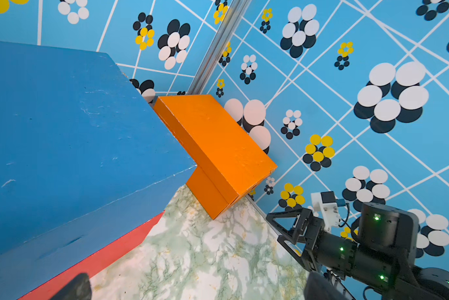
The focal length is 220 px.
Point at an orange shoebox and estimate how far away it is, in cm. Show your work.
Pixel: (233, 164)
Opposite edges: (170, 96), (245, 194)
Size in pixels = sqrt((245 - 170)^2 + (194 - 96)^2) = 123 px
Real size: about 33.4 cm
Depth = focal length * real size / size in pixels = 220 * 33.4 / 123 = 59.7 cm
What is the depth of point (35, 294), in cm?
25.0
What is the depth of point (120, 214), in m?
0.251
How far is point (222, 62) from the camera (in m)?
0.763
